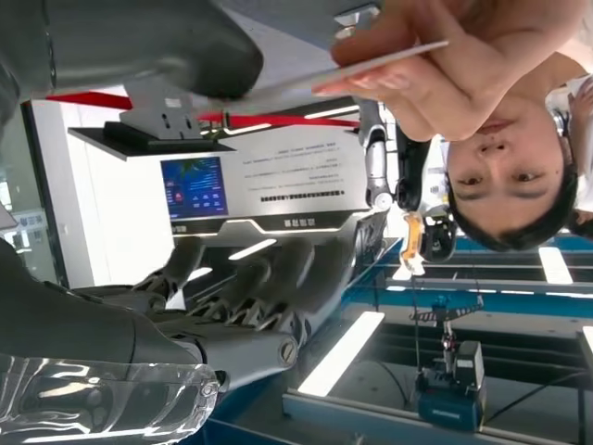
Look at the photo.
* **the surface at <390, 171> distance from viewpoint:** 74 in
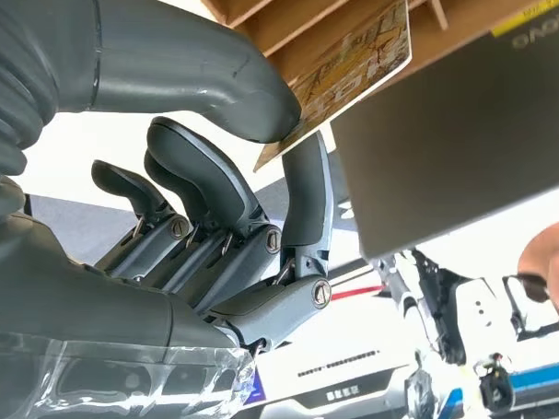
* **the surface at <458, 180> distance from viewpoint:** 10 in
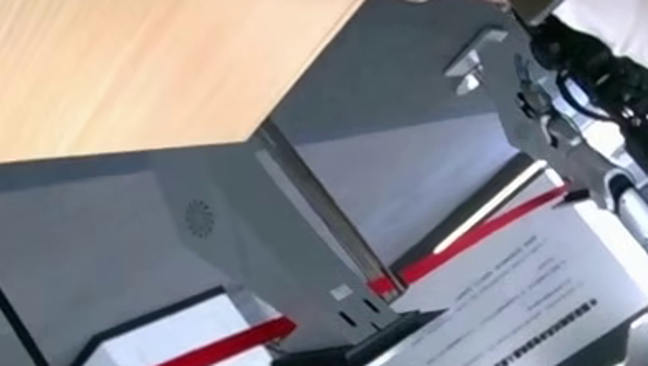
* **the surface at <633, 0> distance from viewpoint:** 35 in
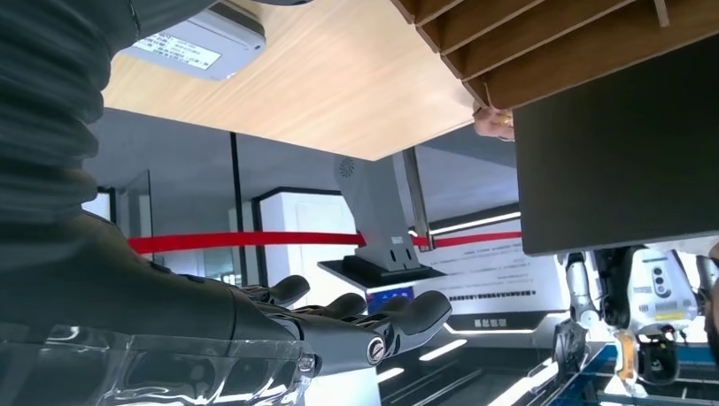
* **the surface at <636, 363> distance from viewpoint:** 68 in
